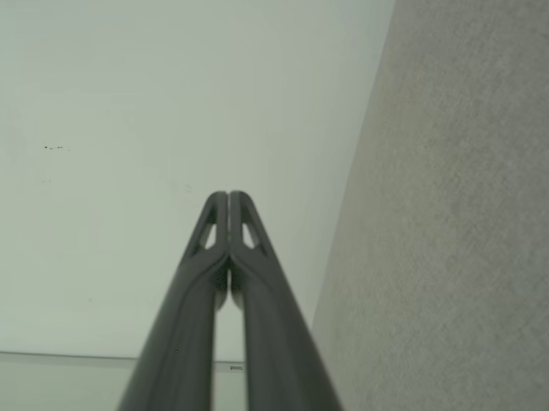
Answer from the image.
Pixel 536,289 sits 17 cm from the camera.
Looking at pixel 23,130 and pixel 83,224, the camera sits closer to pixel 23,130.
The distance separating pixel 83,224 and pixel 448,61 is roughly 71 cm.
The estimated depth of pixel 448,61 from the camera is 23 cm.
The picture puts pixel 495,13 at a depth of 19 cm.
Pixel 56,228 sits 71 cm from the camera.
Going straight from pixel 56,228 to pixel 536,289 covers 79 cm.
